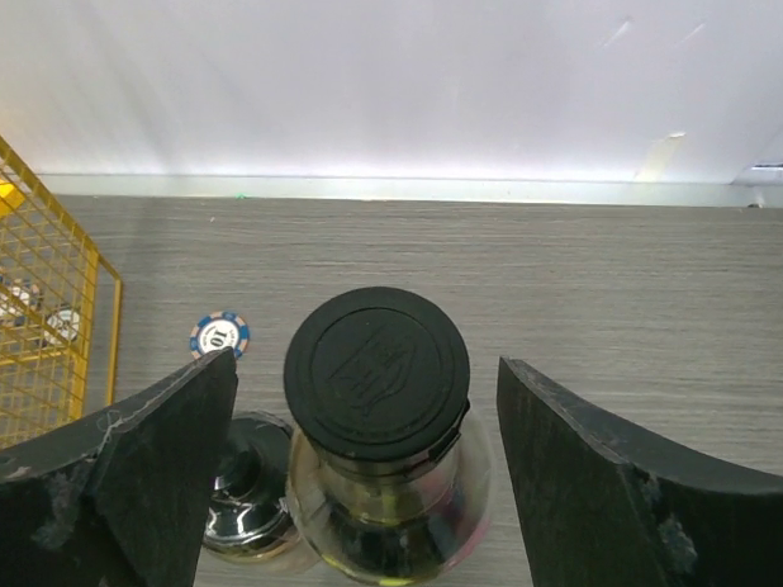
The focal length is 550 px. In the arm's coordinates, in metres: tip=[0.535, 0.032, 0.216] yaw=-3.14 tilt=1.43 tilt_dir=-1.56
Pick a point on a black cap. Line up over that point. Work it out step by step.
Black cap: pixel (376, 358)
Where the gripper would land: (388, 509)
Gap right in the picture ≈ 0.007 m (measured in the arm's xy plane; from this camera angle, the point appears left of the landing spot)
Gap up in the picture ≈ -0.024 m (measured in the arm's xy plane; from this camera angle, the point appears above the landing spot)
Picture right, in the arm's axes = (cos(yaw), sin(yaw)) = (cos(-3.14), sin(-3.14)) = (-1.000, -0.002)
Picture up, in the arm's axes = (-sin(yaw), cos(yaw)) = (0.002, -1.000)
Move = gap right * picture right + gap up * picture up = 0.007 * (-1.000, -0.002) + (-0.024) * (0.002, -1.000) = (-0.007, 0.024) m
Target = tip + move = (0.535, 0.032) + (-0.007, 0.024) = (0.528, 0.056) m
Distance to move = sqrt((-0.007)^2 + 0.024^2) = 0.025 m
Lined up already (within 0.02 m)? 0.025 >= 0.02, so no
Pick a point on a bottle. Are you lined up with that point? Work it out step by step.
Bottle: pixel (361, 434)
Where the gripper would land: (388, 509)
Gap right in the picture ≈ 0.004 m
Gap up in the picture ≈ -0.036 m (measured in the arm's xy plane; from this camera angle, the point appears above the landing spot)
Picture right, in the arm's axes = (cos(yaw), sin(yaw)) = (cos(-3.14), sin(-3.14)) = (-1.000, -0.002)
Picture up, in the arm's axes = (-sin(yaw), cos(yaw)) = (0.002, -1.000)
Move = gap right * picture right + gap up * picture up = 0.004 * (-1.000, -0.002) + (-0.036) * (0.002, -1.000) = (-0.004, 0.036) m
Target = tip + move = (0.535, 0.032) + (-0.004, 0.036) = (0.531, 0.068) m
Distance to move = sqrt((-0.004)^2 + 0.036^2) = 0.036 m
Lined up (within 0.02 m)? 0.036 >= 0.02, so no
